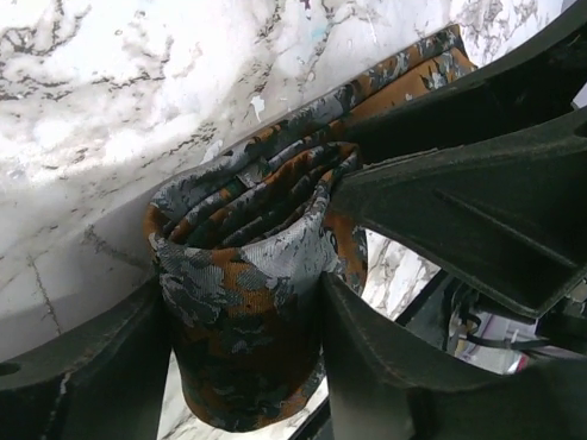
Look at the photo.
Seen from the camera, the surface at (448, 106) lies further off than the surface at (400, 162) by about 0.032 meters.
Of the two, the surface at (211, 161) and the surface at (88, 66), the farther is the surface at (211, 161).
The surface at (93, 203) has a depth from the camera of 0.123 meters.
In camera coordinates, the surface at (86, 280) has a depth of 0.125 meters.
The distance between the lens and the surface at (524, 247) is 0.160 meters.
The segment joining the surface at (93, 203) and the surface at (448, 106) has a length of 0.140 meters.
